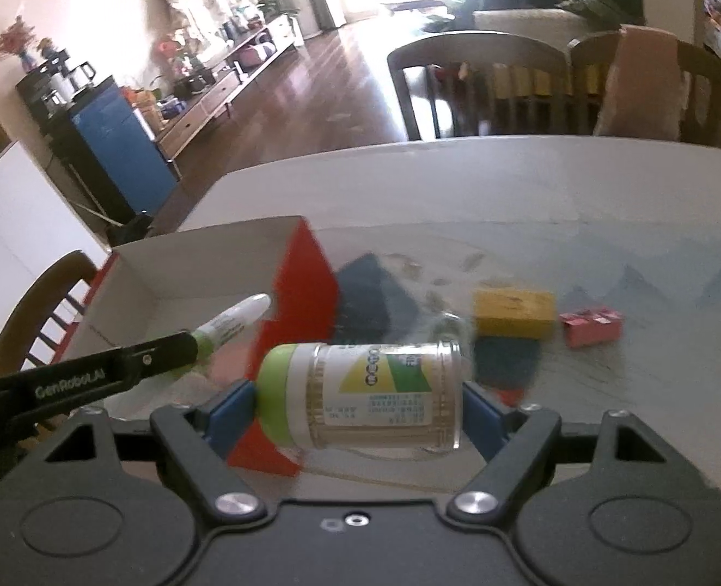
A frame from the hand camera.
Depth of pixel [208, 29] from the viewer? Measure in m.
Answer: 2.790 meters.
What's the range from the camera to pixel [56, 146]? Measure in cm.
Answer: Estimated at 176.5 centimeters.
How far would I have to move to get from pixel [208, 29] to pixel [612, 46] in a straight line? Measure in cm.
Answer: Straight line: 331.9 centimeters.
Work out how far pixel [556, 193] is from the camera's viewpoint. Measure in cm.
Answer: Close to 43.0 centimeters.
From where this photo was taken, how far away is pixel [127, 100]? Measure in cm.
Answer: Looks like 192.8 centimeters.
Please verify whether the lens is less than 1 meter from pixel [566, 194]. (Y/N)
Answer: Y
